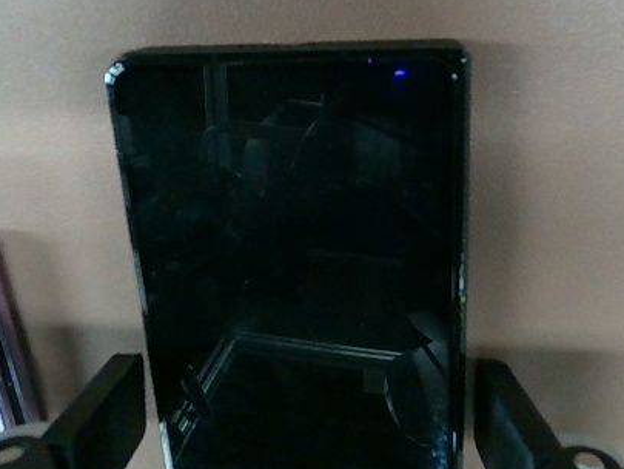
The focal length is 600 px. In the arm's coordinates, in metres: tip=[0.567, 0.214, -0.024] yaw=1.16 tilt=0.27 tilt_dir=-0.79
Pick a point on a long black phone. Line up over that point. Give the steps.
Long black phone: pixel (293, 178)
Where the gripper would land: (310, 373)
Gap right in the picture ≈ 0.004 m
Gap up in the picture ≈ 0.069 m
Picture right, in the arm's axes = (cos(yaw), sin(yaw)) = (cos(1.16), sin(1.16)) = (0.399, 0.917)
Picture up, in the arm's axes = (-sin(yaw), cos(yaw)) = (-0.917, 0.399)
Move = gap right × picture right + gap up × picture up = 0.004 × (0.399, 0.917) + 0.069 × (-0.917, 0.399) = (-0.062, 0.031) m
Goal = tip + move = (0.567, 0.214) + (-0.062, 0.031) = (0.505, 0.245) m
Distance to move = √((-0.062)² + 0.031²) = 0.069 m
Already lined up (within 0.02 m)? 0.069 ≥ 0.02, so no
